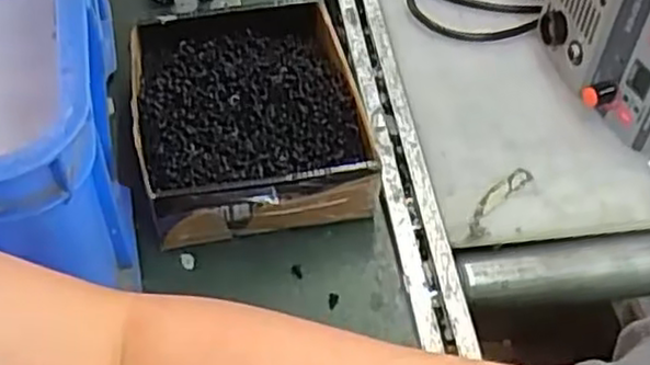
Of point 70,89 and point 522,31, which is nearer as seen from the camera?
point 70,89

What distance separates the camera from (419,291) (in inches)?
21.91

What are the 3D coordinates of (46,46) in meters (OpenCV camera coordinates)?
(-0.250, -0.122, 0.673)

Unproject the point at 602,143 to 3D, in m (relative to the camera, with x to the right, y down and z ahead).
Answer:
(0.231, -0.033, 0.647)

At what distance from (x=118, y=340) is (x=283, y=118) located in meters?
0.289

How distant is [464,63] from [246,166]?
0.857 ft

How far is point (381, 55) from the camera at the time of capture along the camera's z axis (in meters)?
0.709

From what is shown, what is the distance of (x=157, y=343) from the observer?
334 mm

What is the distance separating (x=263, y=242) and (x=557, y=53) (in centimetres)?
32.0

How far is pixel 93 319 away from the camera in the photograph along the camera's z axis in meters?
0.328

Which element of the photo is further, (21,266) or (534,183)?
(534,183)

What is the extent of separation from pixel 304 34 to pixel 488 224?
22.3cm

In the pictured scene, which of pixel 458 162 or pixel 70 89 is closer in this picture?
pixel 70 89

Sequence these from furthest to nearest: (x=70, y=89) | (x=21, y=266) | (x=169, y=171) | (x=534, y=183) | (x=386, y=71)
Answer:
(x=386, y=71)
(x=534, y=183)
(x=169, y=171)
(x=70, y=89)
(x=21, y=266)

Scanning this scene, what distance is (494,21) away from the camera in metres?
0.739

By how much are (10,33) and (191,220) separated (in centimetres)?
29.6

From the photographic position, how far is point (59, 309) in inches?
12.48

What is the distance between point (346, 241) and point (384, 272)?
0.035 meters

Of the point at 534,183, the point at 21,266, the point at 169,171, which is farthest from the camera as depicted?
the point at 534,183

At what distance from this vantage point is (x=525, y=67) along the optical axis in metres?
0.702

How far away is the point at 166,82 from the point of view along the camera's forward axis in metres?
0.605

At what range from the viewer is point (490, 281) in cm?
58.8

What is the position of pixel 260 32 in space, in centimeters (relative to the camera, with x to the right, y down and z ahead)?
(-5.6, -13.0, 65.9)
